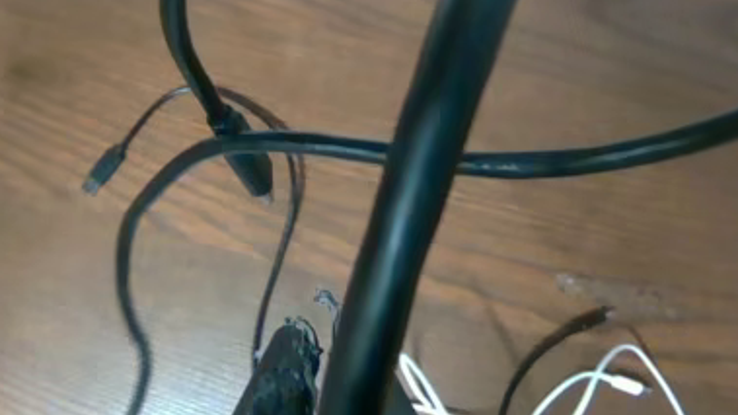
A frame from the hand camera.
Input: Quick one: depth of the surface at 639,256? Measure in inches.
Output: 18.6
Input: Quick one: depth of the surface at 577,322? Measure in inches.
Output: 18.4
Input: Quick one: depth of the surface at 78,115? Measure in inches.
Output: 19.5
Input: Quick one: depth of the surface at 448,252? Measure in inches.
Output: 18.7
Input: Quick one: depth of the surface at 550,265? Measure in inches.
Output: 18.6
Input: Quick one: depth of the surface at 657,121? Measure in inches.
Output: 19.1
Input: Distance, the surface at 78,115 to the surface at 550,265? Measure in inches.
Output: 15.2
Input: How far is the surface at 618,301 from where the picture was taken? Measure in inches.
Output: 18.4
